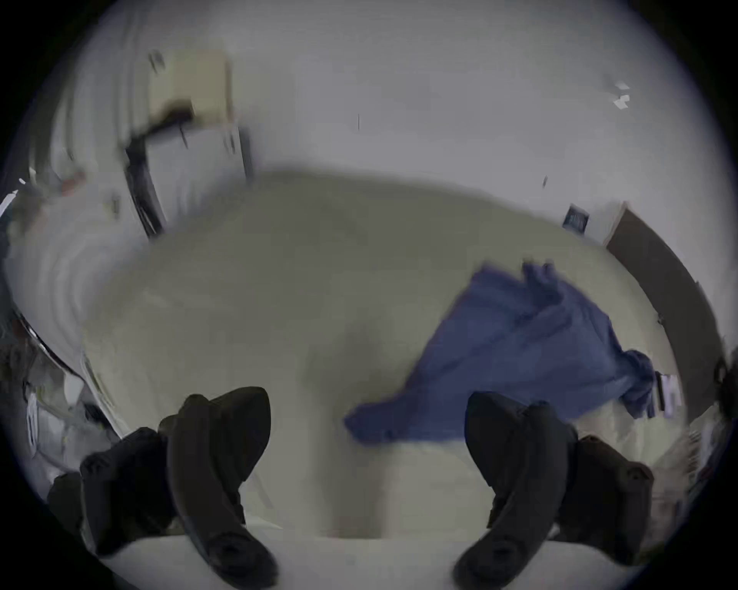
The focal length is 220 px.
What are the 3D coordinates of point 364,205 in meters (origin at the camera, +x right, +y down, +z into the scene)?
(-0.013, -0.264, 0.604)

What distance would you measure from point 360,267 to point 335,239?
109 millimetres

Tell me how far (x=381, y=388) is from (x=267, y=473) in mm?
166

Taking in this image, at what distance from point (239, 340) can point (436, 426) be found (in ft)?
0.92

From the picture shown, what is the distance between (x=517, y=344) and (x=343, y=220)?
1.520 feet

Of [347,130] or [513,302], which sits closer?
[513,302]

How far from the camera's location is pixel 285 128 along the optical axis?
0.86 m

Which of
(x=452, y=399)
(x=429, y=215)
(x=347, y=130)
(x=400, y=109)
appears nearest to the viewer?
(x=452, y=399)

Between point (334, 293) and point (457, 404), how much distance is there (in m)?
0.24

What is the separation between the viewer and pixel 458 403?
0.23m

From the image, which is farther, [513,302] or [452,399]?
[513,302]

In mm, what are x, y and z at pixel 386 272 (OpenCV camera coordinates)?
(31, -42, 388)

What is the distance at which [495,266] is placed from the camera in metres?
0.43

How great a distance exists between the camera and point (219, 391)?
217 millimetres

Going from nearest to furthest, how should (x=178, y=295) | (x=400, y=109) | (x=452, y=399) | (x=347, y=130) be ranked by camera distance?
(x=452, y=399), (x=178, y=295), (x=400, y=109), (x=347, y=130)

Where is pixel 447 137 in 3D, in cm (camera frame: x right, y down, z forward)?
(34.9, -70.8, 76.8)

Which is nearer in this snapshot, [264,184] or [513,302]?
[513,302]

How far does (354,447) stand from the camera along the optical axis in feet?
0.64

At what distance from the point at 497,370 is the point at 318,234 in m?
0.43

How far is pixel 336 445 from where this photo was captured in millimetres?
196

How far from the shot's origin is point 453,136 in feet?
2.48

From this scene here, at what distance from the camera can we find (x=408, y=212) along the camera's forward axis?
1.955ft

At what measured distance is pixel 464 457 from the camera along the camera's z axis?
7.43 inches
